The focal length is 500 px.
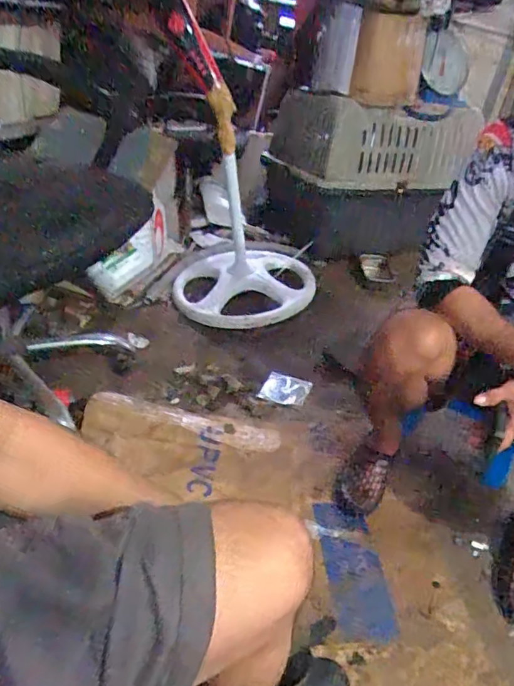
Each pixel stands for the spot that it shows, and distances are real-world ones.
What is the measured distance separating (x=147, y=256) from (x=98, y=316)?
0.231 metres

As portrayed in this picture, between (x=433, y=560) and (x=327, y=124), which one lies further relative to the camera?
(x=327, y=124)

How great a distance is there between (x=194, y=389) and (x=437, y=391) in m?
0.608

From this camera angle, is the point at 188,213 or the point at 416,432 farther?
the point at 188,213

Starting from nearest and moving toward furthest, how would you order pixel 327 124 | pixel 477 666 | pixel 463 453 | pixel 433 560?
pixel 477 666
pixel 433 560
pixel 463 453
pixel 327 124

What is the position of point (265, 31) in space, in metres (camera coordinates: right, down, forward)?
(0.037, -1.355, 2.185)

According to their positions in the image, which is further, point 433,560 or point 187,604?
point 433,560

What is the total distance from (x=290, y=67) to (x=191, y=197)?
2.015ft

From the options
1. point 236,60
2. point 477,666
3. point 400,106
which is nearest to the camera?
point 477,666

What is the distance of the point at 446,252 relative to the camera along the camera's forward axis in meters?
0.900

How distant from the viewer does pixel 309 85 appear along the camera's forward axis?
1820 mm

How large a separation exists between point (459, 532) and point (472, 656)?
23.7 centimetres

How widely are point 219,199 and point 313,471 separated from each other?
3.870ft

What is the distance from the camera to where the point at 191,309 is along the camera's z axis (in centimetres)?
156.1

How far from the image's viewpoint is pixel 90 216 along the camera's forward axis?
126.1 cm

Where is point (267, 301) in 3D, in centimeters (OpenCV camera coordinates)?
(3.2, -12.5, 153.1)

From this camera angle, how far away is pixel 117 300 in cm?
151.4

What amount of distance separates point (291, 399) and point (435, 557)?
20.04 inches

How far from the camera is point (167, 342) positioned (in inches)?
57.24

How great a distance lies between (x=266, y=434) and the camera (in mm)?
1221

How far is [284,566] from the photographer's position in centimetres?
42.3

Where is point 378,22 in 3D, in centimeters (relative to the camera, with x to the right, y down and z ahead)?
(32.2, -85.0, 133.4)

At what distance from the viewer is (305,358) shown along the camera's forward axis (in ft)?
4.701
